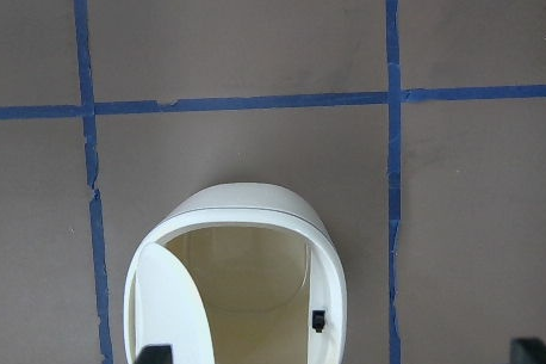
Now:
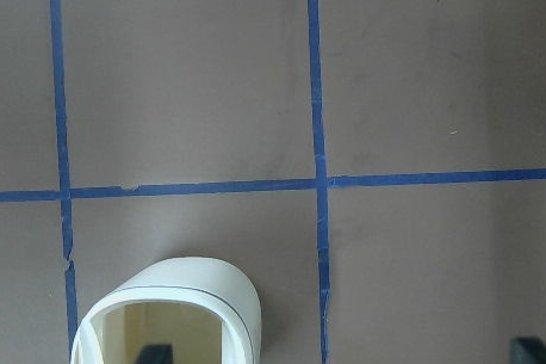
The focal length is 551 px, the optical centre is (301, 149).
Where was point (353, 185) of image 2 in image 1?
[431, 99]
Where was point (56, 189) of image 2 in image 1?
[77, 103]
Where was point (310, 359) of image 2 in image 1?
[376, 299]
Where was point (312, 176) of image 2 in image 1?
[384, 88]
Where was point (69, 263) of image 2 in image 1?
[95, 192]
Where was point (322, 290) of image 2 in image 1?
[392, 220]
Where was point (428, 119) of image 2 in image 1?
[520, 22]
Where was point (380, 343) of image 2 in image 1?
[456, 279]
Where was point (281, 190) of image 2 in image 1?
[347, 105]
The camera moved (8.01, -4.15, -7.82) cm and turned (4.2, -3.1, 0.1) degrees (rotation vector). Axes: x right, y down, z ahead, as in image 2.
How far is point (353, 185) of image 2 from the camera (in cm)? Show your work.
Same point in image 1: (431, 99)
Lens distortion: small
Corrected for the turn = (431, 99) rotated by (-4.2, 3.1, -0.1) degrees = (462, 139)
Parallax in x = 462 - 353 = 109 px
Pixels from centre = 462 - 301 = 161 px
Depth = (focal length * move right - pixels from centre * move ahead) / parallax = (551 * 8.01 - 161 * (-7.82)) / 109 = (4413.51 - (-1259.02)) / 109 = 5672.53 / 109 = 52.0 cm
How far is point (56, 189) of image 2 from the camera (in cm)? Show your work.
Same point in image 1: (77, 103)
Lens distortion: small
Corrected for the turn = (77, 103) rotated by (-4.2, 3.1, -0.1) degrees = (112, 144)
Parallax in x = 112 - 56 = 56 px
Pixels from centre = 112 - 301 = -189 px
Depth = (focal length * move right - pixels from centre * move ahead) / parallax = (551 * 8.01 - (-189) * (-7.82)) / 56 = (4413.51 - 1477.98) / 56 = 2935.53 / 56 = 52.4 cm
